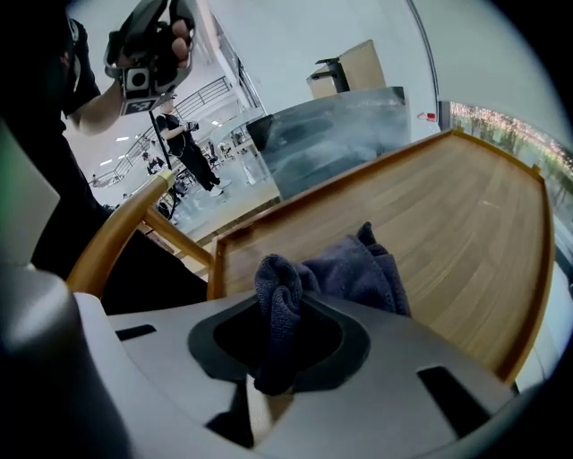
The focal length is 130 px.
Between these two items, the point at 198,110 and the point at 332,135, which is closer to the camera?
the point at 332,135

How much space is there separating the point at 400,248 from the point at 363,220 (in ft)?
0.173

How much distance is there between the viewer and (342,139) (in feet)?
1.008

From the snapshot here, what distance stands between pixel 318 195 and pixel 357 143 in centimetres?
27.3

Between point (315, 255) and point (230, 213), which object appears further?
point (230, 213)

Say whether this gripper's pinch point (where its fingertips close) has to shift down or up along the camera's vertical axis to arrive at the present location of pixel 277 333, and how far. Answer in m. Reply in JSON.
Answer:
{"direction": "down", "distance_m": 0.022}

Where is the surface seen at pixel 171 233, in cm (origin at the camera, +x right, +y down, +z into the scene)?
(-13.8, 1.1, 13.6)

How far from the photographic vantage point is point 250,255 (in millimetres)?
174

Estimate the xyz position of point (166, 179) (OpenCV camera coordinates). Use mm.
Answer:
(-166, -63, 150)

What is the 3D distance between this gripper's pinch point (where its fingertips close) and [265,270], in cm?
2.6

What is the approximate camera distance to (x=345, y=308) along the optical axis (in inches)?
2.76

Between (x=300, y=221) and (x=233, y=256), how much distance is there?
10.7cm

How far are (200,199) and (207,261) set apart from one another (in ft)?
8.838

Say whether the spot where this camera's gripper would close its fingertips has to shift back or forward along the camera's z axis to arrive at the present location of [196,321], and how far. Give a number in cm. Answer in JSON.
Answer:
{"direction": "back", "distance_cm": 5.3}

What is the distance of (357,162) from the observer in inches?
13.97

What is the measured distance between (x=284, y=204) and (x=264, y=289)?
134 millimetres

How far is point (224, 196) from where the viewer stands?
1905mm

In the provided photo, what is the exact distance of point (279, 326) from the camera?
79mm

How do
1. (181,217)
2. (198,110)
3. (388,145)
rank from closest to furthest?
(388,145) < (181,217) < (198,110)

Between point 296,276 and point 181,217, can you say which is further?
point 181,217

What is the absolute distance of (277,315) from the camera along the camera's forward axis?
81mm

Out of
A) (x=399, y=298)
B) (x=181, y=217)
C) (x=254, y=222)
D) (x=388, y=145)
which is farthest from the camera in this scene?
(x=181, y=217)

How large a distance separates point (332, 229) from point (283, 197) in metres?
0.231

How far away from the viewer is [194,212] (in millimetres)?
2082

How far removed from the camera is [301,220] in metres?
0.182

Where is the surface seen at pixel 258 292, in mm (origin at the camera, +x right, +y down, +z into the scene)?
(-18, 47, 86)

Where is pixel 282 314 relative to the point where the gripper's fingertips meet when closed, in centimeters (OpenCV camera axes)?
(0.5, 0.7, -2.6)
